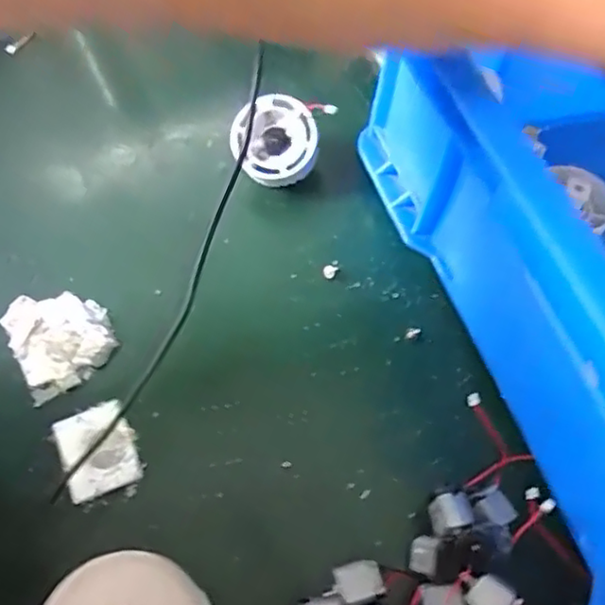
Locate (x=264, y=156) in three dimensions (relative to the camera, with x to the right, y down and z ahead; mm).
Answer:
(-25, -96, 410)

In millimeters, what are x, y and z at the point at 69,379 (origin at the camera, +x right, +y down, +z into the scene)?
(-130, 43, 348)

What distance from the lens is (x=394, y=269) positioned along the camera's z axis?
0.39 metres

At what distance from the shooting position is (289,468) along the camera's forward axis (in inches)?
13.04

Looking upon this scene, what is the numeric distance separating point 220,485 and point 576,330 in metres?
0.19

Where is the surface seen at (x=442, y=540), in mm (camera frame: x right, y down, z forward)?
(67, 114, 297)

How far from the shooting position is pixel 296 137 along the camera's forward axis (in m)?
0.41

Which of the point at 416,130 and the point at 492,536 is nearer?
the point at 492,536

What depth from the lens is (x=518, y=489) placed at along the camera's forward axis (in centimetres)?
31.5

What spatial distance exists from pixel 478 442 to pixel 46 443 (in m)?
0.23

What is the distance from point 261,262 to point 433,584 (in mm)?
210

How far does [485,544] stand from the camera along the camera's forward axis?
27.9 cm

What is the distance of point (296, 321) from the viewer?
377mm

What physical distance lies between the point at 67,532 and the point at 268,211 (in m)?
0.23

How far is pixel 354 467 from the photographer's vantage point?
33.2 cm

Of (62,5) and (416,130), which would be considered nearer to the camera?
(62,5)

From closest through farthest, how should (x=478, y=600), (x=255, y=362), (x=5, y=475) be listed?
1. (x=478, y=600)
2. (x=5, y=475)
3. (x=255, y=362)

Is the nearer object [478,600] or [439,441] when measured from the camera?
[478,600]

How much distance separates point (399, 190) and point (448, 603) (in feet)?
0.77

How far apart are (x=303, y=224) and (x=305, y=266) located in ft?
0.11

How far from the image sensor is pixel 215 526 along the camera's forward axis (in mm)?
314

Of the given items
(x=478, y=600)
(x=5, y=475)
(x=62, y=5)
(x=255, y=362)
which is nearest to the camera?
(x=62, y=5)

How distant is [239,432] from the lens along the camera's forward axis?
34.1cm
